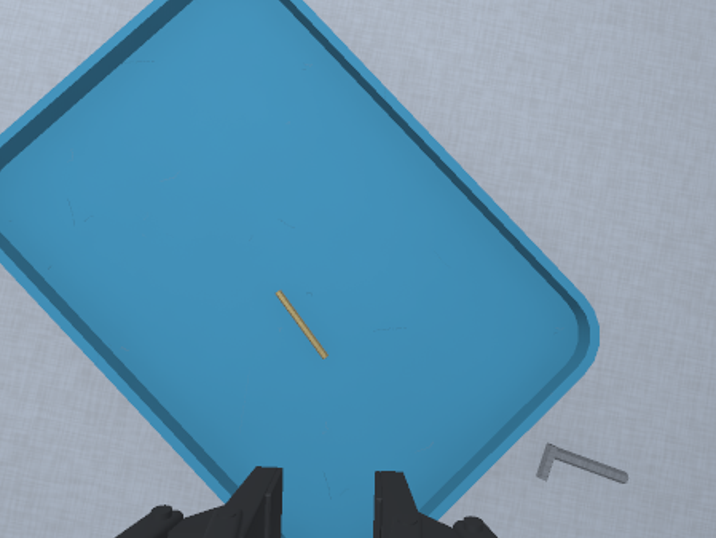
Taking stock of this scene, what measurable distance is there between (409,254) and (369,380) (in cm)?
6.5

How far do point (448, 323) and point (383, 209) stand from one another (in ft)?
0.21

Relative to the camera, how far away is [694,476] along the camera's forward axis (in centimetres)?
23.2

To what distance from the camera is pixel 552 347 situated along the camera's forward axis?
23.1 centimetres

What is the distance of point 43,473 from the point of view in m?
0.23

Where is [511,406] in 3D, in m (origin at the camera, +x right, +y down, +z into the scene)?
(0.076, 0.068, 0.229)

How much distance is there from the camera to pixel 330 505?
22.5 cm

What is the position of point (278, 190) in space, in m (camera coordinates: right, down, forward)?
(-0.039, -0.038, 0.234)

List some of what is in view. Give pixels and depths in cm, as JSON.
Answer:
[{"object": "tray", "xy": [252, 205], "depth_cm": 23.3}, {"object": "hex key", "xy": [578, 462], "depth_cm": 22.6}]

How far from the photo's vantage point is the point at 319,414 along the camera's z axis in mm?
228

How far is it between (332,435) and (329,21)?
20.8cm

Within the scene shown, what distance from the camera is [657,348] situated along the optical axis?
0.23 m

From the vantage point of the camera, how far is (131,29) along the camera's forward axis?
8.88 inches

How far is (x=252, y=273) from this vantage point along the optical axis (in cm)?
23.1

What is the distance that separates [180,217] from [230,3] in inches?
4.36
